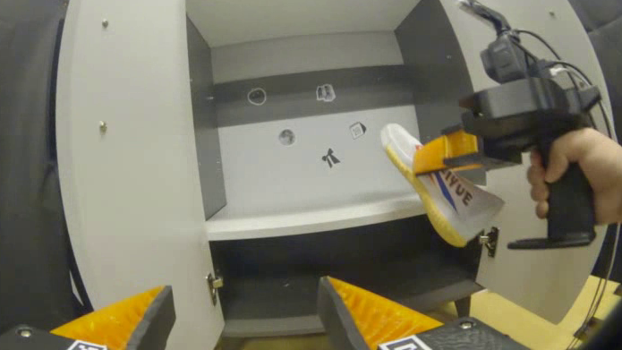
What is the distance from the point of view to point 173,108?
1.163ft

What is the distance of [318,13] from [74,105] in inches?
25.29

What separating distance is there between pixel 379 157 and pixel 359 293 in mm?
648

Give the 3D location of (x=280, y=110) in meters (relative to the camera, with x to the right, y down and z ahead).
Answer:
(-0.075, -0.188, 0.719)

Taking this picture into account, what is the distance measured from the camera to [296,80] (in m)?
0.719

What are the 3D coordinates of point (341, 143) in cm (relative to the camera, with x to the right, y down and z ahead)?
(8.1, -9.0, 73.7)

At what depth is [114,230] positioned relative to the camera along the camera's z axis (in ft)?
0.622

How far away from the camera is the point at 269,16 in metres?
0.587

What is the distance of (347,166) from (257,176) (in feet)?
0.770

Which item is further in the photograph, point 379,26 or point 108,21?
point 379,26

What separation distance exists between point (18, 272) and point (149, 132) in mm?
835

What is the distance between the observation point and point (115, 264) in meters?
0.184

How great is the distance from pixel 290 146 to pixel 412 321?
0.646m

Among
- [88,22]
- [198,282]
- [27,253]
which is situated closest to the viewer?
[88,22]

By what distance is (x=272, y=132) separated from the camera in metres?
0.715

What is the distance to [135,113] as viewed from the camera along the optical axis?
24.7 centimetres

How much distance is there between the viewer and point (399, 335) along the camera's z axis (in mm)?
95

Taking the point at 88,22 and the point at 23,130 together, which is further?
the point at 23,130

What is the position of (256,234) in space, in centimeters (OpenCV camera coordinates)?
(-7.9, 10.2, 41.8)

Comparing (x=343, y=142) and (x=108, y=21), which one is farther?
(x=343, y=142)

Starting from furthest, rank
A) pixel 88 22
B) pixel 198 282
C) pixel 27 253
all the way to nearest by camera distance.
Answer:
pixel 27 253 > pixel 198 282 > pixel 88 22

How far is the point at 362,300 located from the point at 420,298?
41.8 centimetres

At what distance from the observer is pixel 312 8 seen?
579 millimetres
